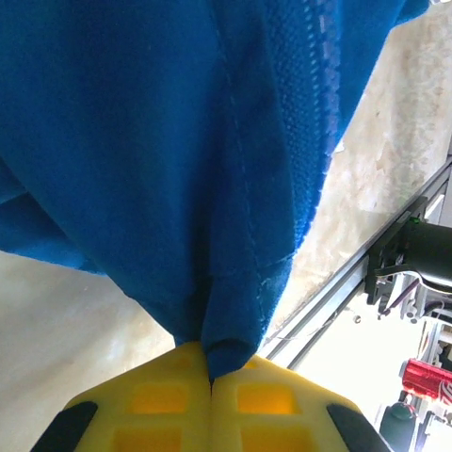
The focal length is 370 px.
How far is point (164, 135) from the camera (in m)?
0.069
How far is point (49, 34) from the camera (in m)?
0.062
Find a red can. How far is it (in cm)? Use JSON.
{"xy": [428, 381], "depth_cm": 70.4}
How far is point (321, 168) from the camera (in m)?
0.073
